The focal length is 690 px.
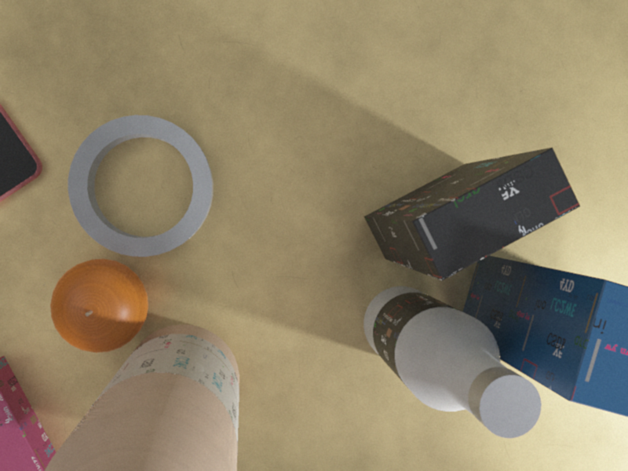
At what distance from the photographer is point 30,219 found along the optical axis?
1.718 ft

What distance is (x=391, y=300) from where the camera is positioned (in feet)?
1.672

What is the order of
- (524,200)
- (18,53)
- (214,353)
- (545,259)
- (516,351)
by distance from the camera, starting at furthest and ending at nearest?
1. (545,259)
2. (18,53)
3. (214,353)
4. (516,351)
5. (524,200)

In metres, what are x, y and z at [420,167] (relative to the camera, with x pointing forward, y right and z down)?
(0.552, 0.084, -0.054)

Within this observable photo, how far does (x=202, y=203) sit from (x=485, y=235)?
0.216 m

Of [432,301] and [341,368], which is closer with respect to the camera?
[432,301]

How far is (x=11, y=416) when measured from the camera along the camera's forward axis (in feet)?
1.617

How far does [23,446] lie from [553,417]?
16.18 inches

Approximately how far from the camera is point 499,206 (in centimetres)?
39.4

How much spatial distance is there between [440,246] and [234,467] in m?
0.162

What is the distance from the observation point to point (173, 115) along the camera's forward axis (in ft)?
1.741

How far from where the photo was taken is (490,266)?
0.528 meters

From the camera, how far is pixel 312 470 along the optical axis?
0.554 m

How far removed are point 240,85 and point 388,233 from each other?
0.544 ft

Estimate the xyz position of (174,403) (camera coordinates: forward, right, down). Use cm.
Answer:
(33.4, -6.7, 8.0)

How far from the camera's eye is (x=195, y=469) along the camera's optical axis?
0.296 metres

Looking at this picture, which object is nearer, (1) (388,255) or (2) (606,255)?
(1) (388,255)
